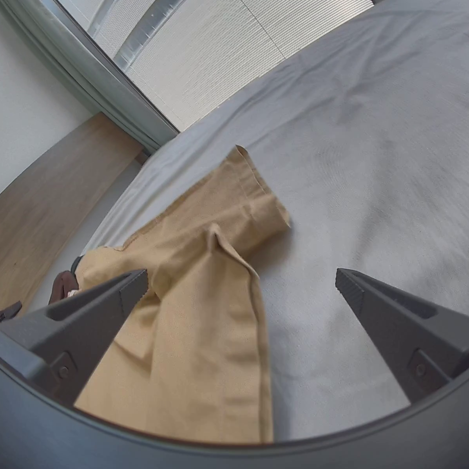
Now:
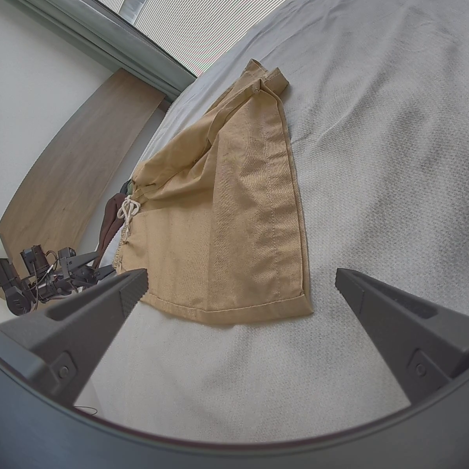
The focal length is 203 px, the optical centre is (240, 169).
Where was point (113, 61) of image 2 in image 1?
[94, 103]
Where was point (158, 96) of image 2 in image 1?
[136, 147]
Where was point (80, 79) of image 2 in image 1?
[57, 116]
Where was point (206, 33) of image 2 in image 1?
[193, 88]
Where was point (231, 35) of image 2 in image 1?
[219, 94]
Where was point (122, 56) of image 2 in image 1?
[103, 99]
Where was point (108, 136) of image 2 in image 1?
[74, 187]
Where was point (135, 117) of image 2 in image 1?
[107, 169]
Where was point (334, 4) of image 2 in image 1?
[349, 80]
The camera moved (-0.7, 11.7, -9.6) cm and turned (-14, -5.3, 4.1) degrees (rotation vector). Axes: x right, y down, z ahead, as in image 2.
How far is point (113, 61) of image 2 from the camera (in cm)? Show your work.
In image 1: (94, 103)
Lens distortion: too large to triangulate
Depth by eye ≈ 115.8 cm
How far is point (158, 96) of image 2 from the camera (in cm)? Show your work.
In image 1: (136, 147)
Lens distortion: too large to triangulate
Depth by eye ≈ 133.9 cm
